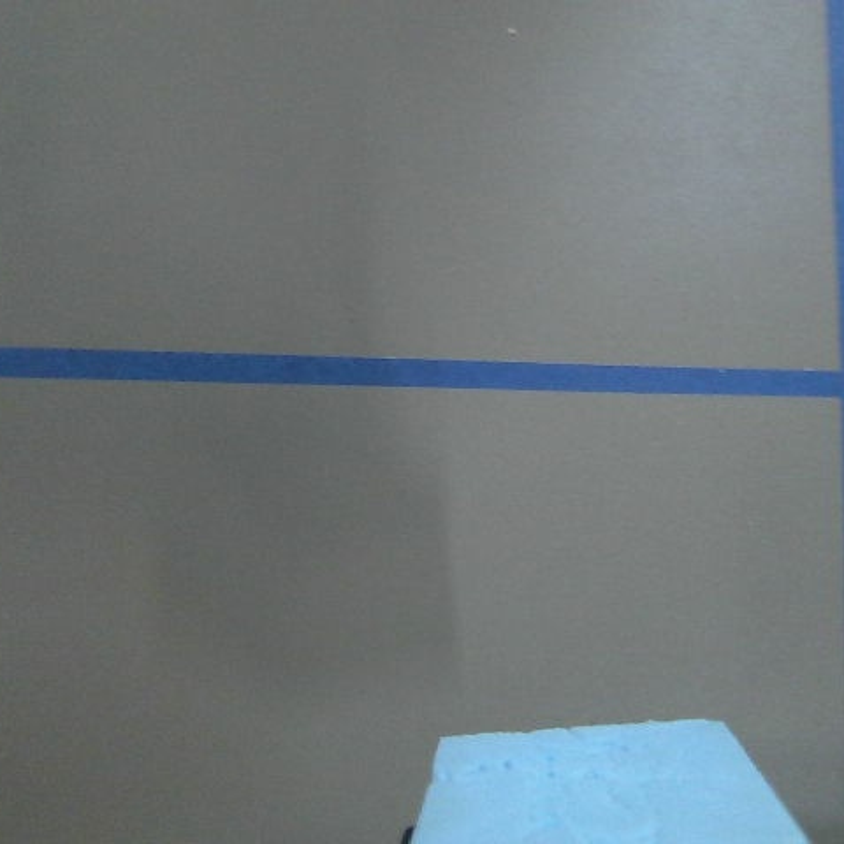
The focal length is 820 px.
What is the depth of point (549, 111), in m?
0.301
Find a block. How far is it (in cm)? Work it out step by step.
Location: (654, 781)
Opposite edges: (433, 782), (765, 782)
Size in pixels = 765 - 433 = 332 px
Physical size ≈ 5.7 cm
Distance = focal length * physical size / size in pixels = 820 * 5.7 / 332 = 14.1 cm
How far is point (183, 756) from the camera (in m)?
0.262
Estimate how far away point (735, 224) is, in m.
0.306
